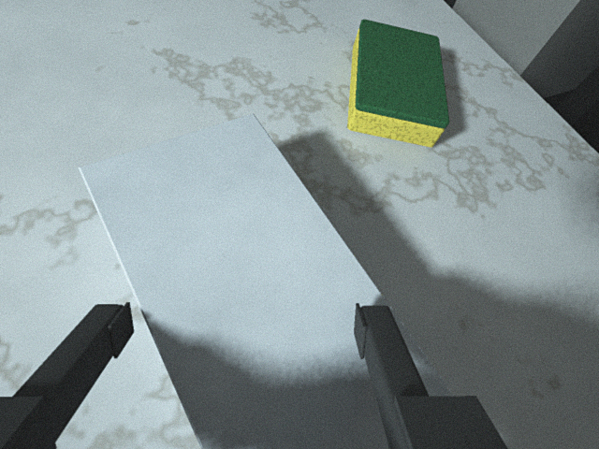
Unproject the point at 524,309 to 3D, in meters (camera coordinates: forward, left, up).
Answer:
(0.221, -0.132, -0.050)

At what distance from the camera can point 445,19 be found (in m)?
0.368

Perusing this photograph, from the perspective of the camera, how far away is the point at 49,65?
0.254 metres

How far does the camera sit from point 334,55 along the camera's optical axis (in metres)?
0.311

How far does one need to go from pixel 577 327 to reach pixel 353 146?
0.575 ft

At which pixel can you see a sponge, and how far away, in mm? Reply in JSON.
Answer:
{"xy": [397, 84], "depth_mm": 264}

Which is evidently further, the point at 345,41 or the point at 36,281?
the point at 345,41

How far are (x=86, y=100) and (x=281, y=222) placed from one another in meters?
0.167

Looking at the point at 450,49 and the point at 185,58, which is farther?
the point at 450,49

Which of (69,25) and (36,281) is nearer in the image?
(36,281)

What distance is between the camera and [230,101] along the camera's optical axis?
0.265 meters

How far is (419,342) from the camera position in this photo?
0.200 metres

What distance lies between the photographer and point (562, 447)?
0.609 feet

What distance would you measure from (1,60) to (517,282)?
36.0cm

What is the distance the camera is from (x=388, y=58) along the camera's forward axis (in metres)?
0.277

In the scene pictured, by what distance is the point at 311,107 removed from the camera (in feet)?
0.905

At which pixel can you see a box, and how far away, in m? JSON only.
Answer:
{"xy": [245, 291], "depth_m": 0.155}

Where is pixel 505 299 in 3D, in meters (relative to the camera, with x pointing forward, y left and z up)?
(0.222, -0.121, -0.044)

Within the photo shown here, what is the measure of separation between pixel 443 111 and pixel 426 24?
152mm
